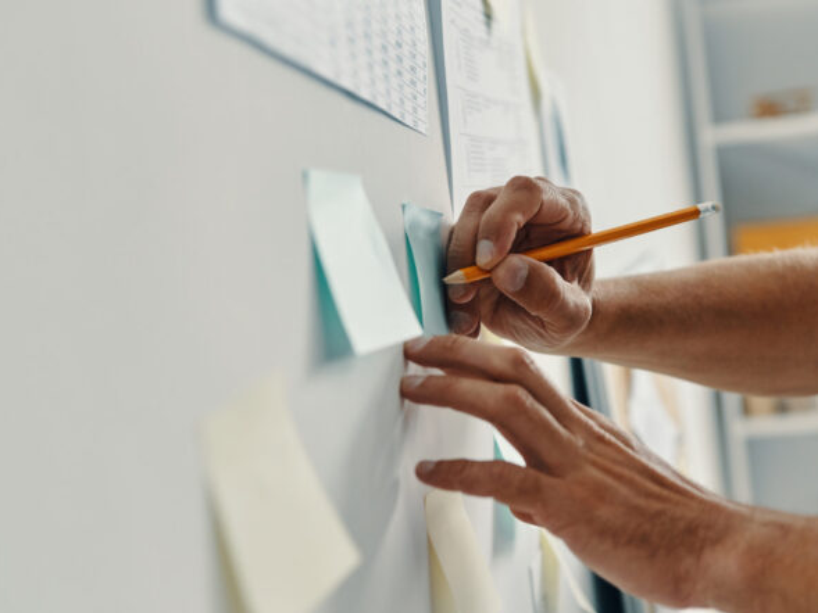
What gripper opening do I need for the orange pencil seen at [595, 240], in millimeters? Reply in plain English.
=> The orange pencil seen at [595, 240]: about 7 mm.
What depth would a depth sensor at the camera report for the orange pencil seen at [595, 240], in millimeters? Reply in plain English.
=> It's about 788 mm away.
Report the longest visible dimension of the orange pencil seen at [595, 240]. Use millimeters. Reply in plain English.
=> Estimated 173 mm.
